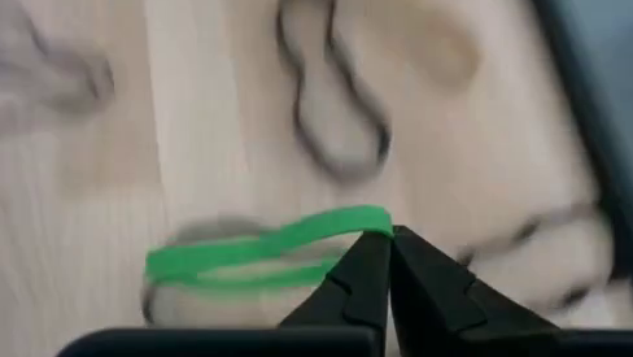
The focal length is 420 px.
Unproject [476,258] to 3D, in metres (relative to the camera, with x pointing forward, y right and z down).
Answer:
(0.257, 0.100, 0.050)

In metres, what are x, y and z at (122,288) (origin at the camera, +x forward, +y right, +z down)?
(0.207, -0.092, 0.053)

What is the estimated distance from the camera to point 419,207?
259mm

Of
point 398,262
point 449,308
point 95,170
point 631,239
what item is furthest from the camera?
point 631,239

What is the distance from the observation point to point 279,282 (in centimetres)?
22.5

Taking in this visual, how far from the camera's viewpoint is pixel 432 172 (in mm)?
268

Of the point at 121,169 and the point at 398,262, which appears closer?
the point at 398,262

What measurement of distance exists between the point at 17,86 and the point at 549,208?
12.94 inches

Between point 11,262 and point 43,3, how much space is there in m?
0.143

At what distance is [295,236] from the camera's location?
23.0 centimetres

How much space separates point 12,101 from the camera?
221 millimetres

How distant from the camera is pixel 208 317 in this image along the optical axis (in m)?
0.212

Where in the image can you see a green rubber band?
[318, 229]

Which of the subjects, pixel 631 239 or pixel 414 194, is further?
pixel 631 239

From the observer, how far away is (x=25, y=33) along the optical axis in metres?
0.233

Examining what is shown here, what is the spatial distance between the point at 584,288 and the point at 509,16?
21.7 cm

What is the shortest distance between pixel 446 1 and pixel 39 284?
0.317 m

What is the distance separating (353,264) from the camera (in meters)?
0.081
